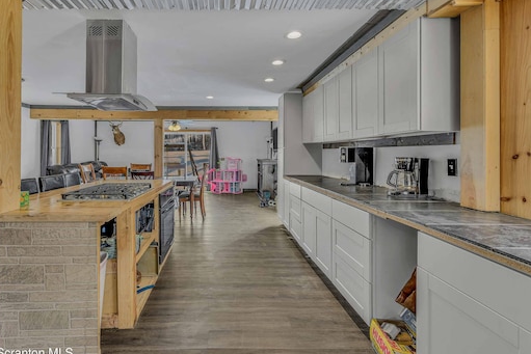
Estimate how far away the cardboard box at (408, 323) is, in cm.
174.7
